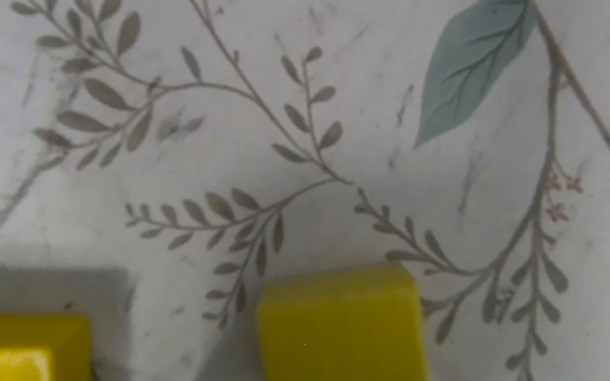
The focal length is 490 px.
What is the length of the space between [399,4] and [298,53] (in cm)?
2.2

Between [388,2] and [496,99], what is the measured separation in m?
0.028

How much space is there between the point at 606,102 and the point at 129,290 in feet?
0.337

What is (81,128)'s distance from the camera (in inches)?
3.68

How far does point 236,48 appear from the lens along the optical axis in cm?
9.3

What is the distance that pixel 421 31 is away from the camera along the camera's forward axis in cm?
9.3

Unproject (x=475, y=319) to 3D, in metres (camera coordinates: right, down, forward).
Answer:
(0.036, 0.025, 0.101)

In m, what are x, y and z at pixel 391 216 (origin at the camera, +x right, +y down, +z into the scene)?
(0.018, 0.005, 0.098)

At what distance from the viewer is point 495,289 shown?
100 millimetres

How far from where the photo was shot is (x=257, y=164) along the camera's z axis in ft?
0.313

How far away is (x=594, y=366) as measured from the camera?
10.3 centimetres

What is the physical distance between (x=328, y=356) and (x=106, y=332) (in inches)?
1.75

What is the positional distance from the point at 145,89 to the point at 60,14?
0.063ft

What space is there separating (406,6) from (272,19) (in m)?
0.026

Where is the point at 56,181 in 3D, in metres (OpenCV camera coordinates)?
(-0.046, -0.002, 0.095)

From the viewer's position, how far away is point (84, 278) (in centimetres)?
9.7

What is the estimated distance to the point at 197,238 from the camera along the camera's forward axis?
97mm

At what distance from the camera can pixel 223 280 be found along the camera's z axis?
0.098 meters
